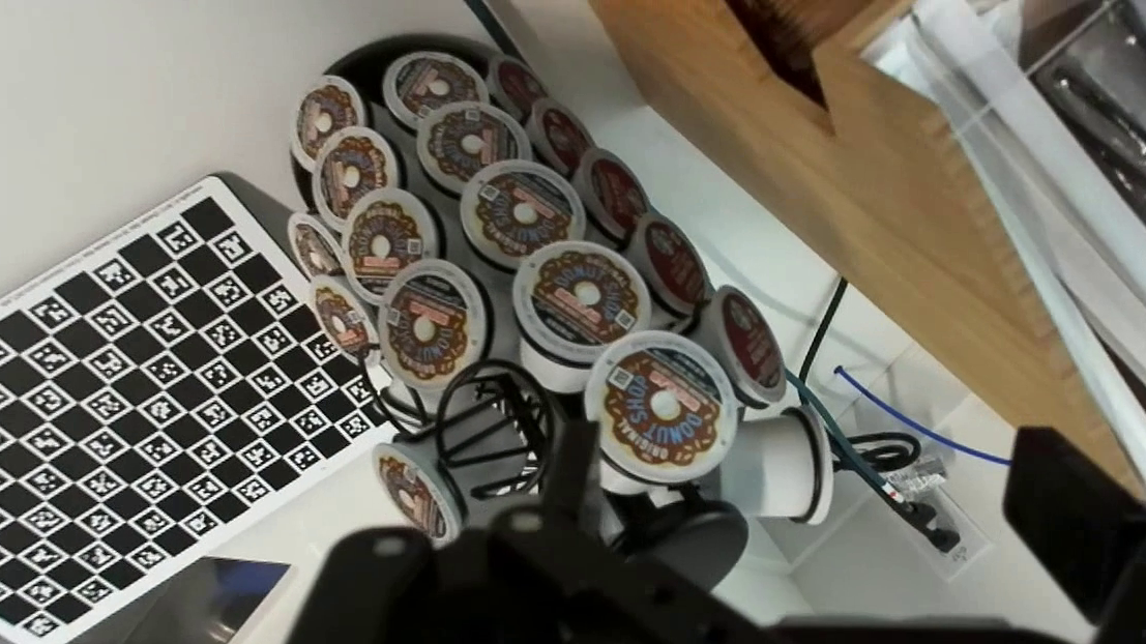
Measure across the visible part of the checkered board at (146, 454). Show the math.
True size ≈ 20.4 cm
Opposite edges: (36, 280), (207, 551)
Apparent size = √((207 − 36)² + (551 − 280)²) = 320 px
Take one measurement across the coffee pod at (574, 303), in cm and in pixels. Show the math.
True size ≈ 5.4 cm
Opposite edges: (520, 357), (622, 258)
Apparent size = √((622 − 520)² + (357 − 258)²) = 142 px
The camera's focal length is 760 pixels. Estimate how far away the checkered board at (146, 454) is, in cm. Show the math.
Depth = focal length × true size / apparent size = 760 × 20.4 / 320 = 48.4 cm
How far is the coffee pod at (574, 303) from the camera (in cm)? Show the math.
Depth = focal length × true size / apparent size = 760 × 5.4 / 142 = 28.9 cm
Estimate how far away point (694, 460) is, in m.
0.237
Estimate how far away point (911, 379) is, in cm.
96.6
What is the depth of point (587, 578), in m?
0.096
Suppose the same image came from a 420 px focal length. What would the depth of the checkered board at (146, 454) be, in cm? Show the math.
Depth = focal length × true size / apparent size = 420 × 20.4 / 320 = 26.8 cm
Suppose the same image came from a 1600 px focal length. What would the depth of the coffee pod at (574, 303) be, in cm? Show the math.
Depth = focal length × true size / apparent size = 1600 × 5.4 / 142 = 60.8 cm
